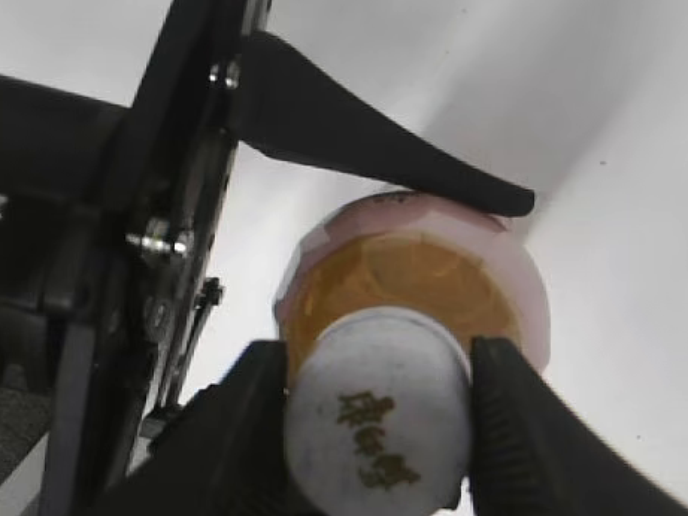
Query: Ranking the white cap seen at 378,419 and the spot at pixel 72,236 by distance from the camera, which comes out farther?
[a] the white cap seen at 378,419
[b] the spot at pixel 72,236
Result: b
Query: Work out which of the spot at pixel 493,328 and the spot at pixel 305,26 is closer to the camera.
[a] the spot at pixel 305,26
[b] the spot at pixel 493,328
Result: b
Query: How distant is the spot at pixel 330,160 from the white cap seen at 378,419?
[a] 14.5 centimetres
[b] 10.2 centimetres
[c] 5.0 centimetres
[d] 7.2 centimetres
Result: d
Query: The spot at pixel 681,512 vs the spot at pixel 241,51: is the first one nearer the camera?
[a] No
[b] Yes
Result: b
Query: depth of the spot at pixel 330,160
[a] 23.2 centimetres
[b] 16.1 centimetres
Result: b
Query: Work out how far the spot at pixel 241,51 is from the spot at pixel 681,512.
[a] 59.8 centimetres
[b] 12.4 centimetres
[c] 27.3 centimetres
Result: b
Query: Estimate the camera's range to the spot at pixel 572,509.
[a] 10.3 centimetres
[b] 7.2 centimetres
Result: b
